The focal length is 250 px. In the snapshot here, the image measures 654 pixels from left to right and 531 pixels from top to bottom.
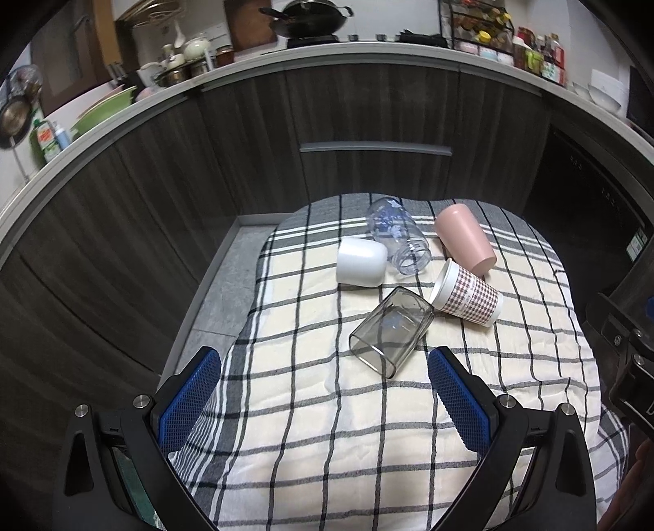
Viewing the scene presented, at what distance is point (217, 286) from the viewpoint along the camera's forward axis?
3.426 ft

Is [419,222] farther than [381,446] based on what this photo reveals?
Yes

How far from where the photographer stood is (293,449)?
9.22 inches

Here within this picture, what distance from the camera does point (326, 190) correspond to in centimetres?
103.5

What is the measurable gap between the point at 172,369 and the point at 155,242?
46.0cm

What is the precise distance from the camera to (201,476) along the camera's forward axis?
200 millimetres

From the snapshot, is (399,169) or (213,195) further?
(213,195)

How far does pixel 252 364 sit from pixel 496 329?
1.130 ft

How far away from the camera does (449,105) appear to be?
2.126 ft

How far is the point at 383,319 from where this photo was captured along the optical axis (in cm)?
27.5

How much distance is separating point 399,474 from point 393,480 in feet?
0.033

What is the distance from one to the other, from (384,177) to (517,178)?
0.605m

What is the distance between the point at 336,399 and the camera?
0.270m

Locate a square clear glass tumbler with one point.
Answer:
(390, 335)

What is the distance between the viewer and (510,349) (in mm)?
272

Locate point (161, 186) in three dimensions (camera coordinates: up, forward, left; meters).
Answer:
(0.303, 0.669, 0.541)

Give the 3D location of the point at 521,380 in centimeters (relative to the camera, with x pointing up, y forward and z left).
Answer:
(-14.0, 23.8, -26.5)

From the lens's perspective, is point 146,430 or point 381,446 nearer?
point 146,430
